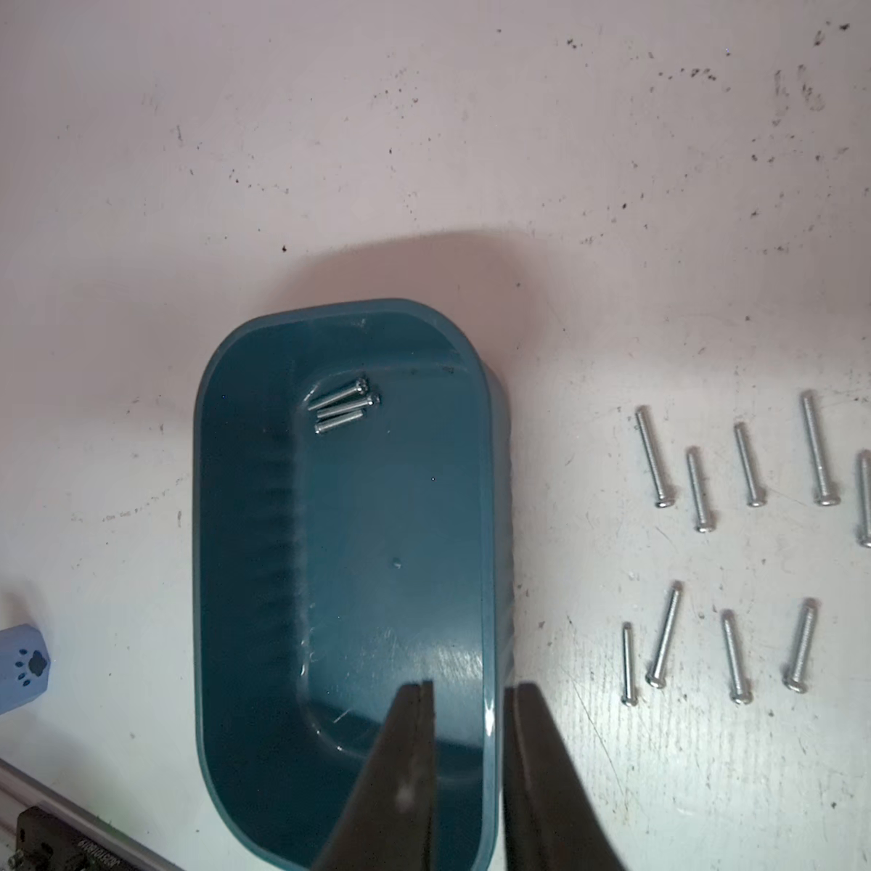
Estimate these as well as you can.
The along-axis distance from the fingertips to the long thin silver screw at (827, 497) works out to 109 mm.
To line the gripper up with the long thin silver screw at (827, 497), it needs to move 142 mm to the right.
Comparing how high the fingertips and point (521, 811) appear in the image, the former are higher.
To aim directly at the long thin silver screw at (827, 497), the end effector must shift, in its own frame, down.
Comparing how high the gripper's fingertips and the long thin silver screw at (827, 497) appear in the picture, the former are lower.
